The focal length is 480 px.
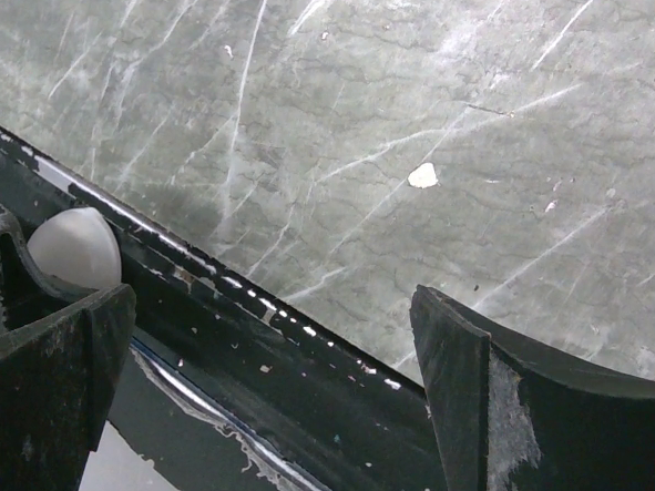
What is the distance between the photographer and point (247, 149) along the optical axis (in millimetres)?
208

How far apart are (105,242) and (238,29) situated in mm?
126

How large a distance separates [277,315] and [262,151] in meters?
0.071

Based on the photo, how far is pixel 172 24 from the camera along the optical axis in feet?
0.718

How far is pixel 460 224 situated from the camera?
6.94 inches

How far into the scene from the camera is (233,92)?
0.685ft

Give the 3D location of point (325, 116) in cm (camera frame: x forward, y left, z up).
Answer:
(19.3, 0.1, 5.2)

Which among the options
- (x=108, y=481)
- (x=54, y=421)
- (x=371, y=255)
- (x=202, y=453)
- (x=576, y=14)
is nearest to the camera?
(x=54, y=421)

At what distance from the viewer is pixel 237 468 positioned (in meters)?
0.219

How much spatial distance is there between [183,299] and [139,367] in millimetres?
46

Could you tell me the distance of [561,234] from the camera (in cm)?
16.4

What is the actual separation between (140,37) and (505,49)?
168 millimetres

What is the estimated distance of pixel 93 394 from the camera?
0.384ft

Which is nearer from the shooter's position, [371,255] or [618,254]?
[618,254]

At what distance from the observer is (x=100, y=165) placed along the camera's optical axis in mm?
246

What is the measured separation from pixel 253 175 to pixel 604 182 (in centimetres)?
13.1

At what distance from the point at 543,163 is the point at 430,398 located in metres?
0.087

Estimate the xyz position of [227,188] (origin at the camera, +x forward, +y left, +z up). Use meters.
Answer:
(0.215, 0.045, 0.026)

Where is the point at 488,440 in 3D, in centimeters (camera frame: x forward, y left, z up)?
(9.6, -3.1, -3.8)

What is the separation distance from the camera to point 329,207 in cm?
19.6

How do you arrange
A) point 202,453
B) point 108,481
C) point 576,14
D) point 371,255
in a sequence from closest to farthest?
point 576,14 < point 371,255 < point 202,453 < point 108,481

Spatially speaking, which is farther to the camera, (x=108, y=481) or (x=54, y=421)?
(x=108, y=481)

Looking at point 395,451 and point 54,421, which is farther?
point 395,451
